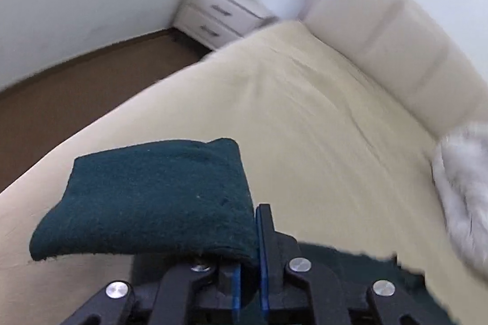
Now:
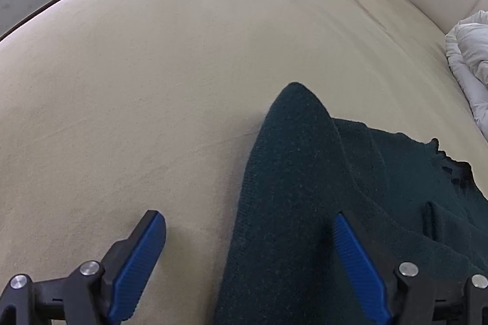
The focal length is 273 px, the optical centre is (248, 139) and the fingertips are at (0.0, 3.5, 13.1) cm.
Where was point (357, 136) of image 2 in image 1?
[325, 255]
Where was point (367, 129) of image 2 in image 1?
[332, 247]
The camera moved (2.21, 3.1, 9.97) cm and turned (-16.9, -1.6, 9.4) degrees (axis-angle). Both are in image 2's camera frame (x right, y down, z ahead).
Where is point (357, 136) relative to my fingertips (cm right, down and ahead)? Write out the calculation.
Same point in image 1: (325, 255)
Lens distortion: too large to triangulate
Depth by eye ~ 21.2 cm
Right of the camera ~ 9.0 cm
Down from the camera ~ -0.3 cm
Offset = (right, down, depth) - fingertips = (9.0, -0.3, 21.2) - (0.0, 3.5, 13.1) = (9.0, -3.8, 8.1) cm
Between the fingers? no
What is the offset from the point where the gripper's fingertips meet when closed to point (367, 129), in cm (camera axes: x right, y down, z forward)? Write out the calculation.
Same point in image 1: (332, 247)
Lens distortion: too large to triangulate
Depth by eye ~ 22.2 cm
Right of the camera ~ 10.4 cm
Down from the camera ~ -0.9 cm
Offset = (right, down, depth) - fingertips = (10.4, -0.9, 22.2) - (0.0, 3.5, 13.1) = (10.4, -4.4, 9.1) cm
Between the fingers? no
